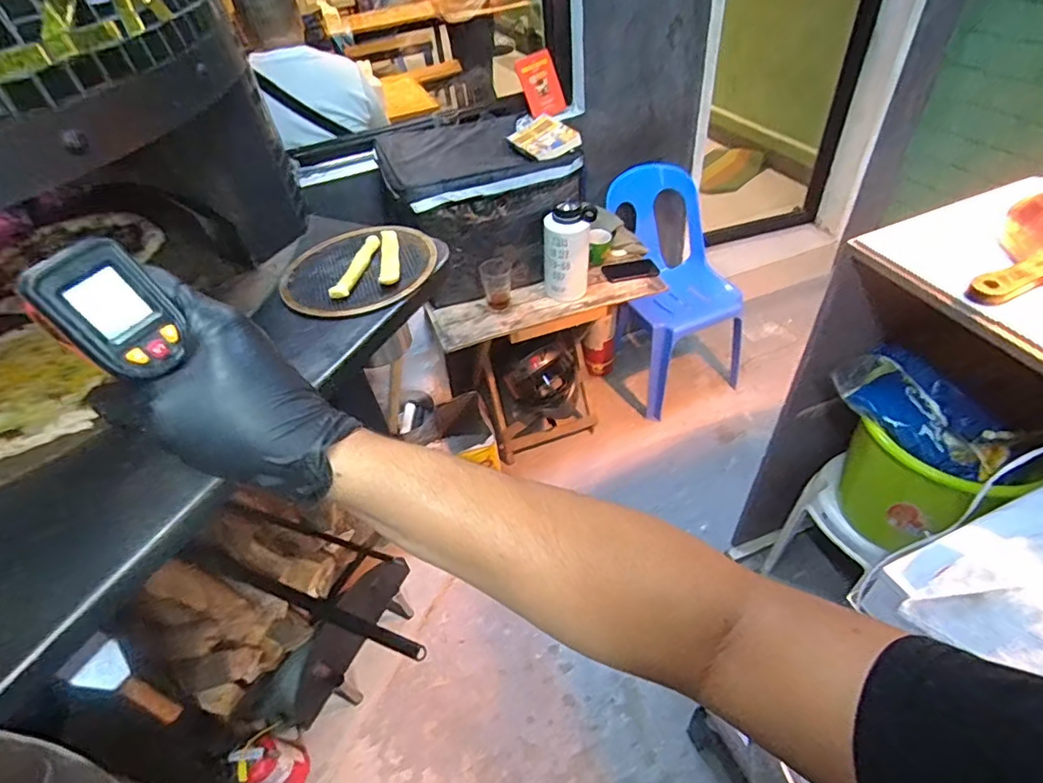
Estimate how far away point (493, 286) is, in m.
1.49
